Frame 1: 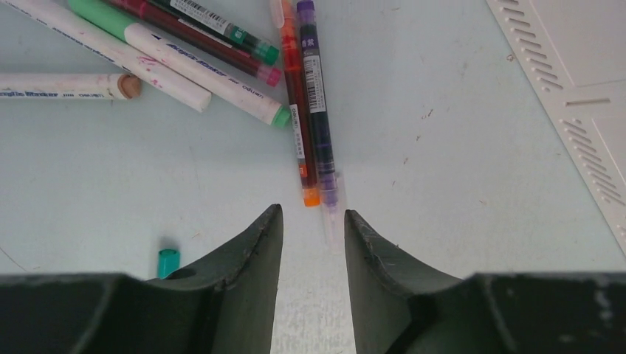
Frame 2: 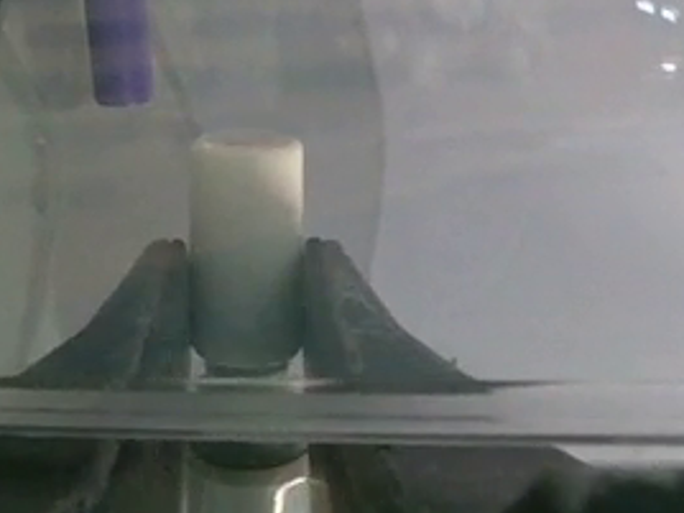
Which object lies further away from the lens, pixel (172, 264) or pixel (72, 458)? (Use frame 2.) Pixel (172, 264).
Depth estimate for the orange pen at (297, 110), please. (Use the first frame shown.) The orange pen at (297, 110) sits about 17.5 cm away.
